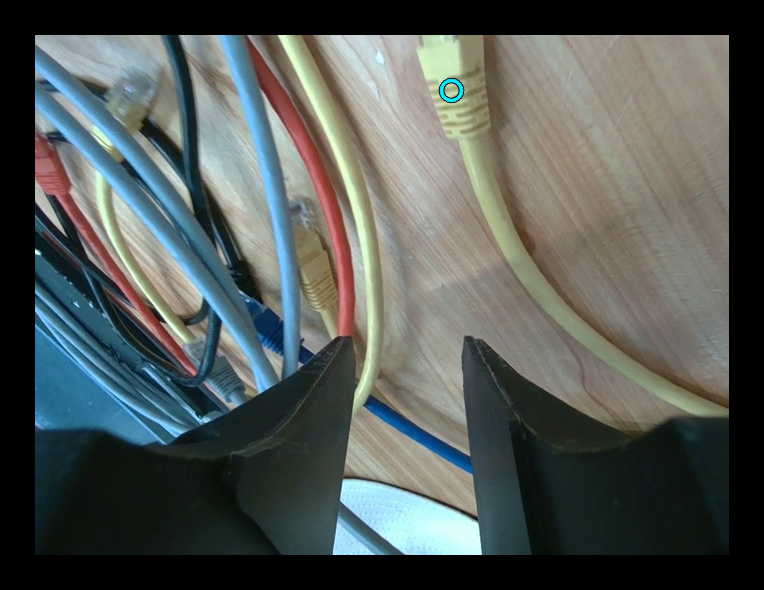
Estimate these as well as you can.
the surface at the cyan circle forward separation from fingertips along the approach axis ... 24mm.
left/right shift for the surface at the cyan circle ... Right by 11mm.
